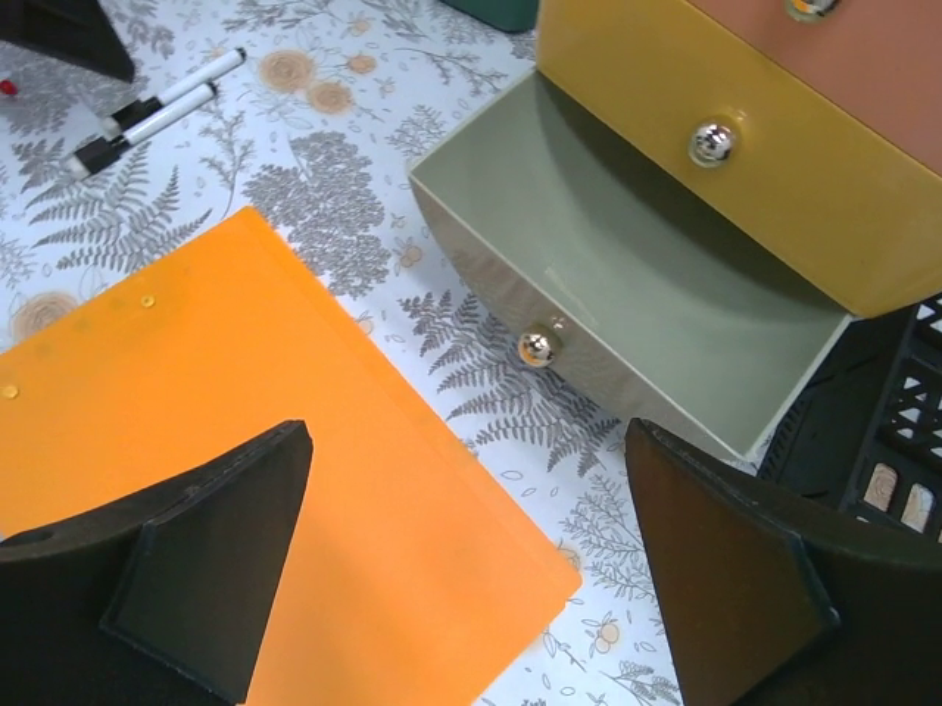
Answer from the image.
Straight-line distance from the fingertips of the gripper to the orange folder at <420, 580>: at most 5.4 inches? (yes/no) no
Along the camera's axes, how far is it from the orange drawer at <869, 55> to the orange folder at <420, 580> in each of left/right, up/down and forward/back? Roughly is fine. left 7 inches / down 9 inches / forward 5 inches
